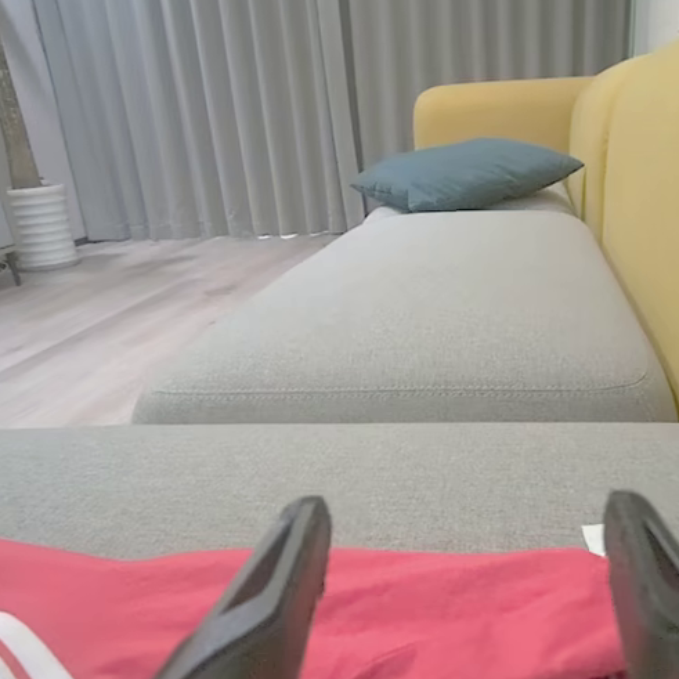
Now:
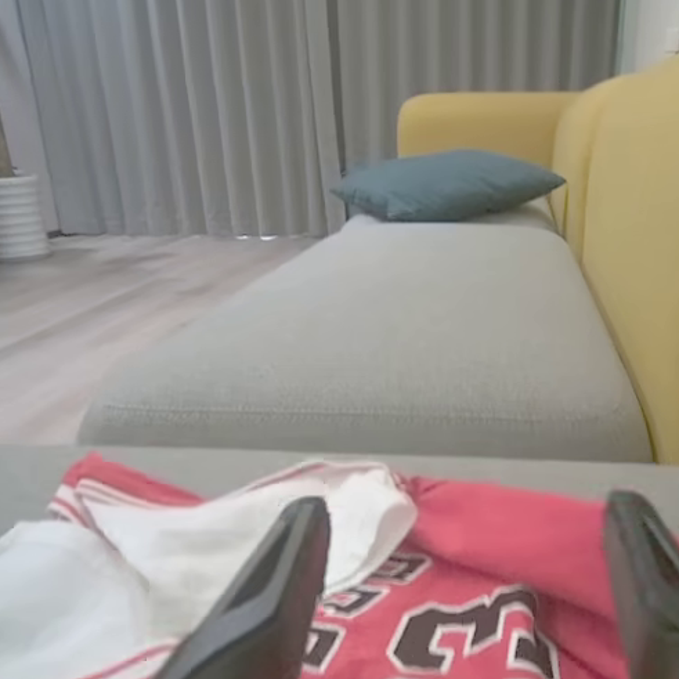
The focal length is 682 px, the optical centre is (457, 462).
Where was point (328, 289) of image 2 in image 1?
[358, 277]
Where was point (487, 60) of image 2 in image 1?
[500, 48]
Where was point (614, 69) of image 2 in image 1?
[628, 51]
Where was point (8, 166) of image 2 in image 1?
[35, 176]
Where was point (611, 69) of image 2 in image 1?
[625, 51]
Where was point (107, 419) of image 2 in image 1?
[159, 403]
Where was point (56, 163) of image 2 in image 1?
[80, 172]
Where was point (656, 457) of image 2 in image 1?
out of view
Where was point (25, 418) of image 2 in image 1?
[67, 417]
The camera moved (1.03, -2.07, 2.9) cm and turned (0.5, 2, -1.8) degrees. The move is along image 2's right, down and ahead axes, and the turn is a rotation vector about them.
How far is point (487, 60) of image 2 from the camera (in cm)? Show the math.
Same point in image 1: (500, 48)
Lens distortion: small
Corrected for the turn = (500, 48) rotated by (-0.5, -2, 1.8) degrees = (489, 58)
Shift in x = 489 - 487 = 2 px, too small to triangulate
Estimated depth ≈ 328.2 cm
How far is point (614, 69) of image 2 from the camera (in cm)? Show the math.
Same point in image 1: (628, 51)
Lens distortion: small
Corrected for the turn = (628, 51) rotated by (-0.5, -2, 1.8) degrees = (615, 68)
Shift in x = 615 - 614 = 1 px, too small to triangulate
Estimated depth ≈ 324.7 cm
